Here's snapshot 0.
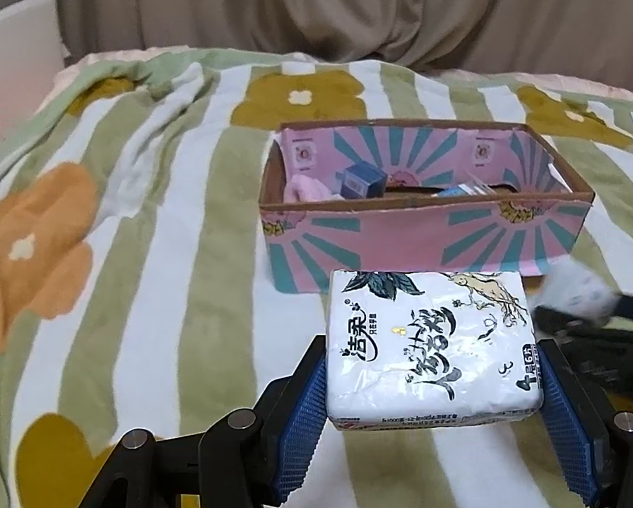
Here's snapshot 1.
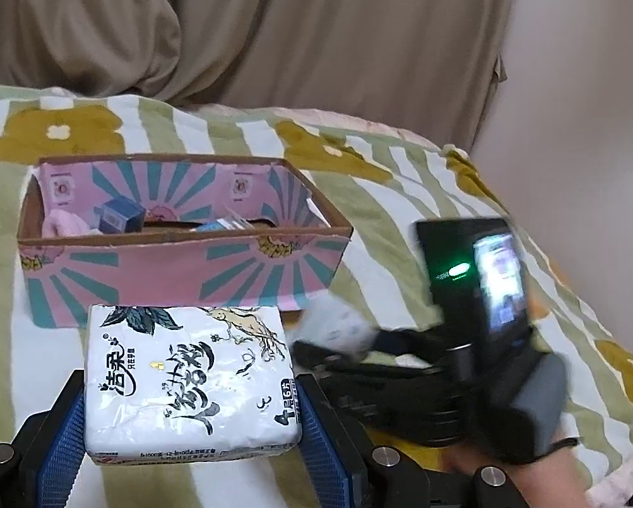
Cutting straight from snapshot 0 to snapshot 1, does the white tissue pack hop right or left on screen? Left
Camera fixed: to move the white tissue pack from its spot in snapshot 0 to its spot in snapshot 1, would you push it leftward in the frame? Yes
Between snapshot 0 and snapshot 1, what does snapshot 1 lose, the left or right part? Left
